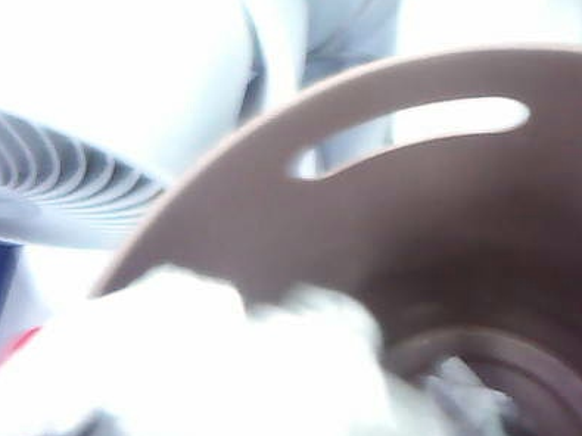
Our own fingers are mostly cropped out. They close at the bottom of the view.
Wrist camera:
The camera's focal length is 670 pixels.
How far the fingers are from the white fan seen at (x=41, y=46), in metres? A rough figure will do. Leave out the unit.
0.19

